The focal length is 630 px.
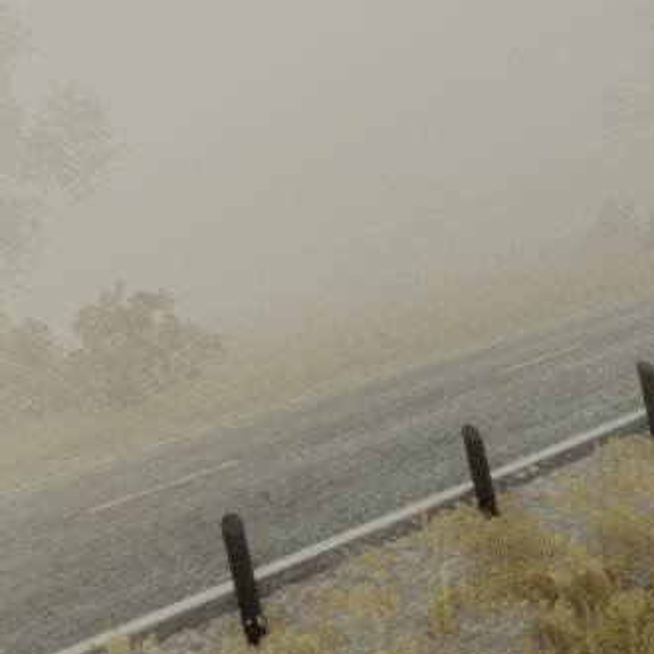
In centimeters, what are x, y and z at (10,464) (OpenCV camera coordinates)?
(-695, 297, 1439)

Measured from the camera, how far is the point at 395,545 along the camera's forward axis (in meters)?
6.72

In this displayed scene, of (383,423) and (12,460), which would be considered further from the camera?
(12,460)

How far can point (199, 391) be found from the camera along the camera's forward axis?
1705cm

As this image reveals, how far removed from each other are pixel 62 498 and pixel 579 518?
7.80 metres

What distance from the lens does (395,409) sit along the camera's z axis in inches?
440

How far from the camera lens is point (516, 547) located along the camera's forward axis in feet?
17.8

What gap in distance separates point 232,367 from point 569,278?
44.1 ft

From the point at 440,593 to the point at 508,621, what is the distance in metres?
0.64

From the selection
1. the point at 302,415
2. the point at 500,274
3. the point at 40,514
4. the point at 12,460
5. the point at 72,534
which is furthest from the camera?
the point at 500,274

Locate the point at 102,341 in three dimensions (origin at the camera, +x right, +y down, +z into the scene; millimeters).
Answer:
(-5986, 333, 17091)

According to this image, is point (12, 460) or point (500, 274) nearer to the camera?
point (12, 460)

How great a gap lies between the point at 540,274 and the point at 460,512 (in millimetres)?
24364

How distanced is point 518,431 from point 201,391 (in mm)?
10112

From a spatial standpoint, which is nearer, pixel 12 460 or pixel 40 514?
pixel 40 514

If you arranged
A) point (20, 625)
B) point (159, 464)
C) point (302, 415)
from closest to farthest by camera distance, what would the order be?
point (20, 625) < point (159, 464) < point (302, 415)

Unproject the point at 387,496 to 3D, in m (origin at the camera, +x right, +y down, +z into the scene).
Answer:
(0.72, 1.95, 7.65)

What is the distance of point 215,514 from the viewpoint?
8176 mm

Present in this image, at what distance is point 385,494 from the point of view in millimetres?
7714

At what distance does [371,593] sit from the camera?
5825mm
